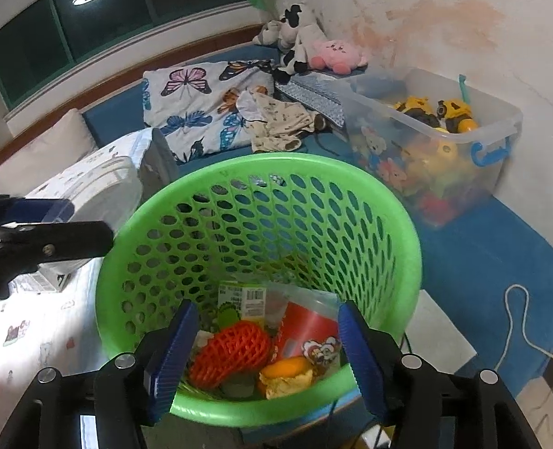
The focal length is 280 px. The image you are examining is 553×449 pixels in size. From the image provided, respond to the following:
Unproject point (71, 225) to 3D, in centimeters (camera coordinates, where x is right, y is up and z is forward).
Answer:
(-9.6, 0.0, 10.9)

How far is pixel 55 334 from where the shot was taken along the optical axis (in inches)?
7.51

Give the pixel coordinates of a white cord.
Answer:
(526, 307)

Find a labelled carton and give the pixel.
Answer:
[242,300]

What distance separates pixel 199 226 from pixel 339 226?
163 millimetres

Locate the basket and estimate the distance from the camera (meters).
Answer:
[247,164], 0.316 meters

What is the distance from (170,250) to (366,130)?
0.562m

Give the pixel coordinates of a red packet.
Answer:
(307, 332)

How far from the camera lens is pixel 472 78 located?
53.0 cm

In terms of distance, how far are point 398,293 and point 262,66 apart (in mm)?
1233

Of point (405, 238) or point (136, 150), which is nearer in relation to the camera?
point (405, 238)

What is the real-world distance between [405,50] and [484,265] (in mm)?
681

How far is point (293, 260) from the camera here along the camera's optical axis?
0.390 metres

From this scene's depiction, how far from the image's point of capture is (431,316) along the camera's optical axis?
42.9 centimetres

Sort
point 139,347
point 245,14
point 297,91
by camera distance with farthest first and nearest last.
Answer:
point 245,14 > point 297,91 > point 139,347

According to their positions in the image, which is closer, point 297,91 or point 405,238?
point 405,238

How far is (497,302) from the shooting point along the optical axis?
0.400 m

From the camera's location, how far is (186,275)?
0.329 metres

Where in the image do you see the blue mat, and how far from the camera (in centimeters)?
[496, 258], 46.8 centimeters

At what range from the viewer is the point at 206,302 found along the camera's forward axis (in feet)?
1.173

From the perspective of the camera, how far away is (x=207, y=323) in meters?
0.351

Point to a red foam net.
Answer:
(231, 355)

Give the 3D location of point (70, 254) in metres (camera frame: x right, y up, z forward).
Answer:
(-0.095, -0.013, 0.105)
